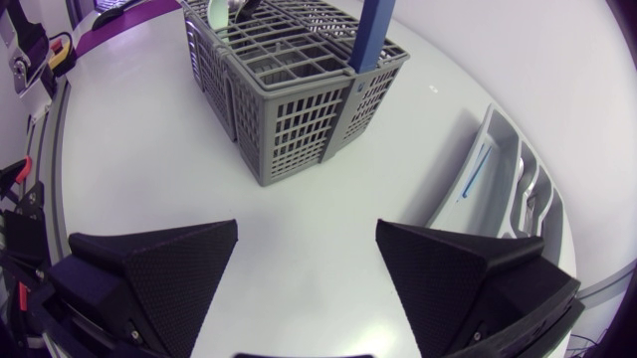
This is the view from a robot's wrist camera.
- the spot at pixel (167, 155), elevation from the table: 0.0 cm
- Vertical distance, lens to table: 19.7 cm
